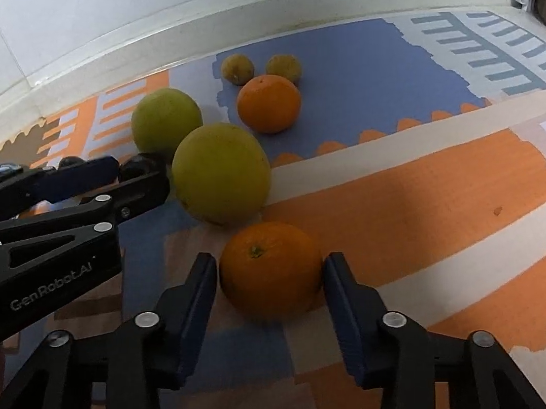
### What's the as-the-crow-flies distance from the yellow-green fruit at (220, 169) to the orange fruit at (271, 261)?
around 4.7 centimetres

### Would the yellow-green fruit at (220, 169) make it through a 2 centimetres-wide passage? Reply YES or NO.
NO

### I want to know how far the orange fruit at (271, 261) is from the camera.
around 10.7 centimetres

